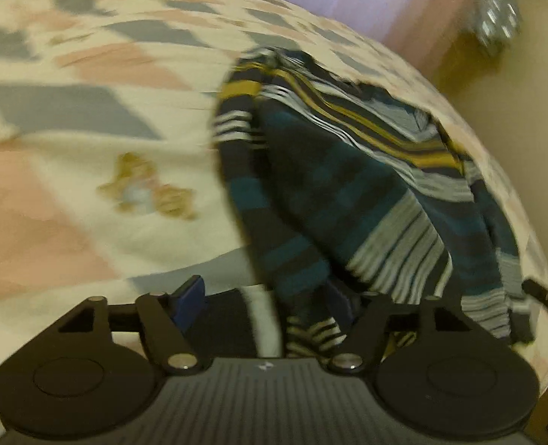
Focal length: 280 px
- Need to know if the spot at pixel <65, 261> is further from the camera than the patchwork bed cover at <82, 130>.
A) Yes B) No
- B
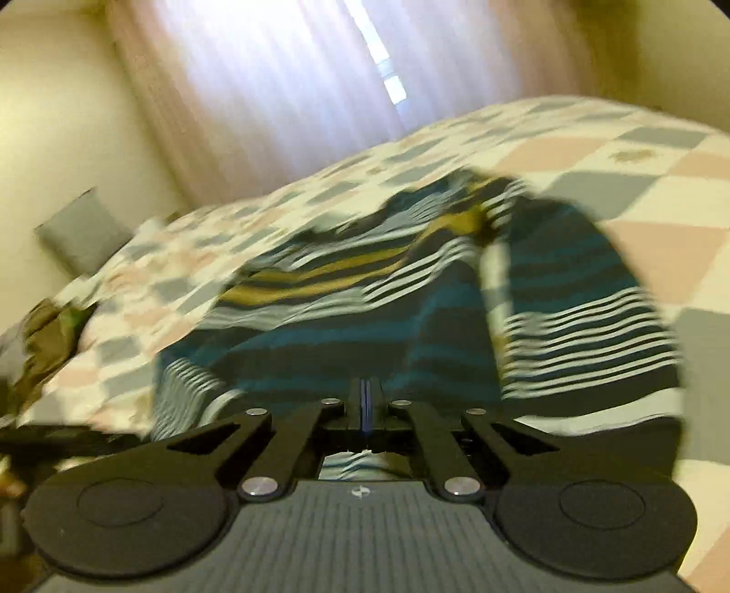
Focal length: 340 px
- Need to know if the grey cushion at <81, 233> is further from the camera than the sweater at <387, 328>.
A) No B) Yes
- B
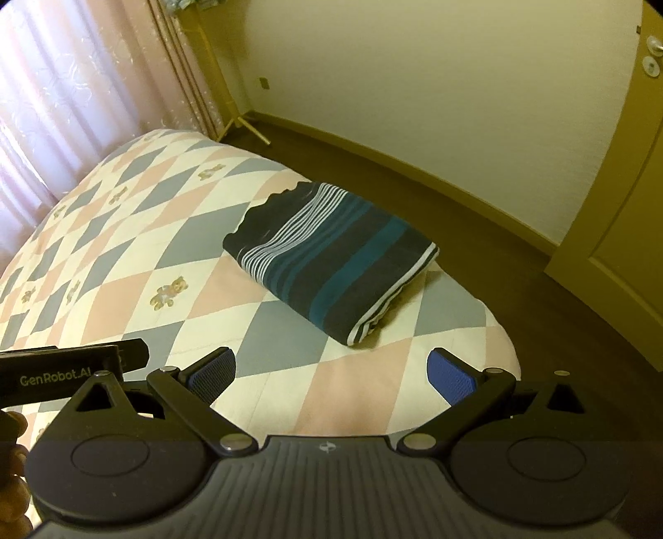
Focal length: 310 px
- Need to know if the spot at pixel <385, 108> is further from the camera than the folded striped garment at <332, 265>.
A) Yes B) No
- A
